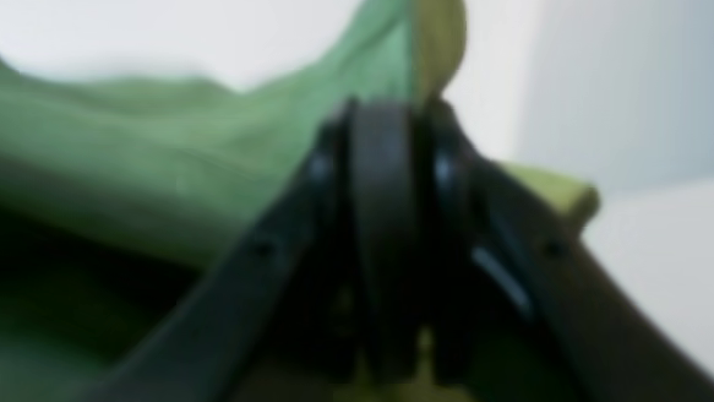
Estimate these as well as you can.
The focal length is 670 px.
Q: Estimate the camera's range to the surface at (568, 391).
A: Close to 6.5cm.
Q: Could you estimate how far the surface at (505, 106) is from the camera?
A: It's 29.9cm away.
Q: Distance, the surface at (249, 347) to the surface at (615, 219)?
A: 25.1cm or so.
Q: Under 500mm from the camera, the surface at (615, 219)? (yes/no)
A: Yes.
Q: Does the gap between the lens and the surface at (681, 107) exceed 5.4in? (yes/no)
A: Yes.
